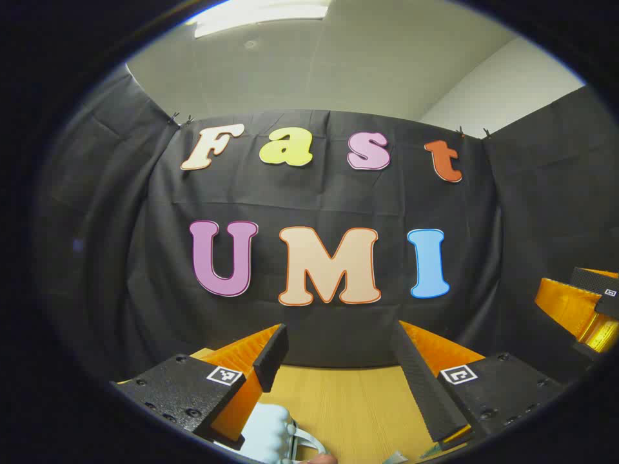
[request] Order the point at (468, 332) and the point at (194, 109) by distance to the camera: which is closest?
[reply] The point at (468, 332)
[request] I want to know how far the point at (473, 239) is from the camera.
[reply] About 623 mm
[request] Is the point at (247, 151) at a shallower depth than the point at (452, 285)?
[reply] No
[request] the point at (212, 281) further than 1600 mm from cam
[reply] No
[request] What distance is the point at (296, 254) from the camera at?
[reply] About 673 mm
